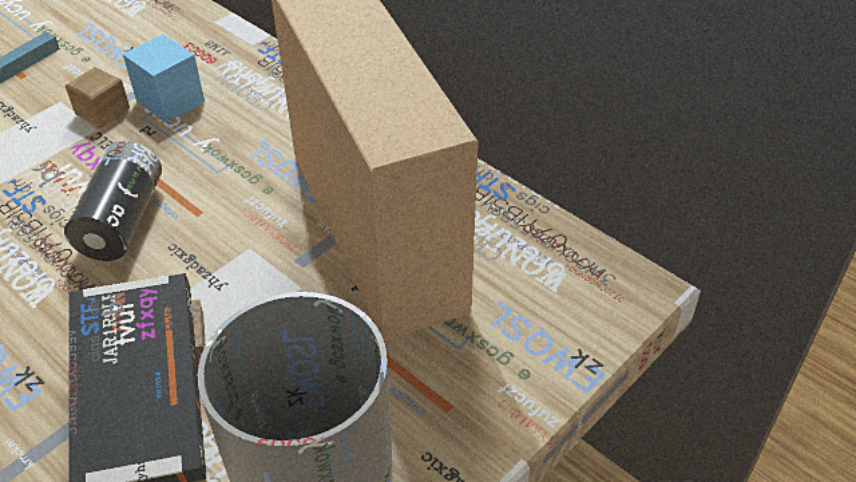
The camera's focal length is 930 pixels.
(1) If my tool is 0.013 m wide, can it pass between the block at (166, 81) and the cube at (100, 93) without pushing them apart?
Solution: no
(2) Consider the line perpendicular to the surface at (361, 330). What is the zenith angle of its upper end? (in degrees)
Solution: around 89 degrees
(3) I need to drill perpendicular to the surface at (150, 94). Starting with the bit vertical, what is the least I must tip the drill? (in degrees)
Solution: around 90 degrees
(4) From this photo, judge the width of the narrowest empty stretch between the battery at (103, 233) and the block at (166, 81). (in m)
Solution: around 0.056 m
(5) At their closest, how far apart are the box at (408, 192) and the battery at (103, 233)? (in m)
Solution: around 0.076 m
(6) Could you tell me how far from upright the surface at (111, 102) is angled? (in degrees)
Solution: around 0 degrees
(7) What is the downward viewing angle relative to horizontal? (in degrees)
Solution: around 46 degrees
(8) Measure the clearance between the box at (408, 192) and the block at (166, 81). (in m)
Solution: around 0.082 m
